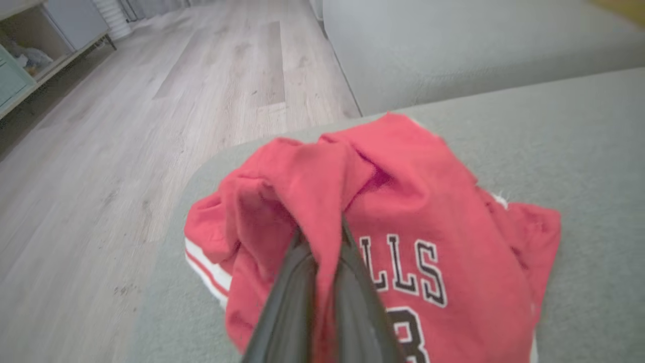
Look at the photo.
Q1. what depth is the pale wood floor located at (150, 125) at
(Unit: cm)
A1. 114 centimeters.

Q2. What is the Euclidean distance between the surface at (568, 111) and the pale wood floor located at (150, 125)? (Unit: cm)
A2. 142 centimeters.

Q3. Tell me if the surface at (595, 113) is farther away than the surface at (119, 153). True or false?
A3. False.

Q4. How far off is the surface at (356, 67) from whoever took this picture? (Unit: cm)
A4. 72 centimeters.

